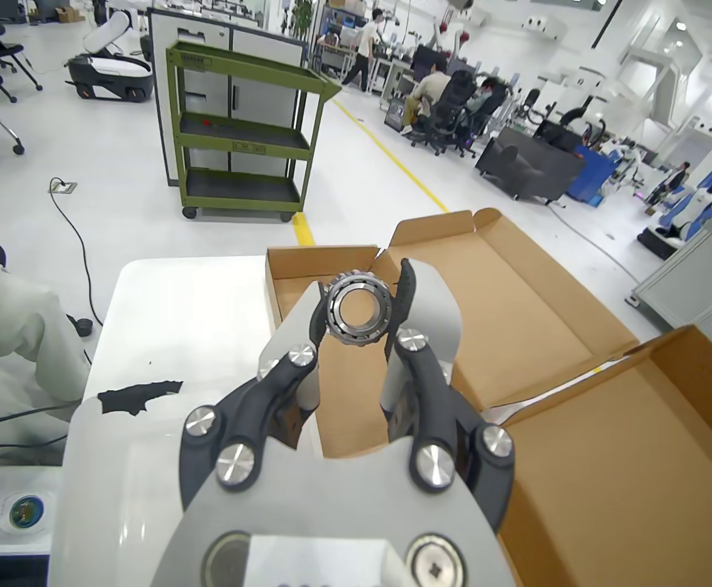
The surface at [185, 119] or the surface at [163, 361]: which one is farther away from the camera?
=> the surface at [185, 119]
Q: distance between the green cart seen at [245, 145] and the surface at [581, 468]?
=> 1.45 metres
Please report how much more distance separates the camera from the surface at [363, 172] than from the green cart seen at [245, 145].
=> 1.04 metres
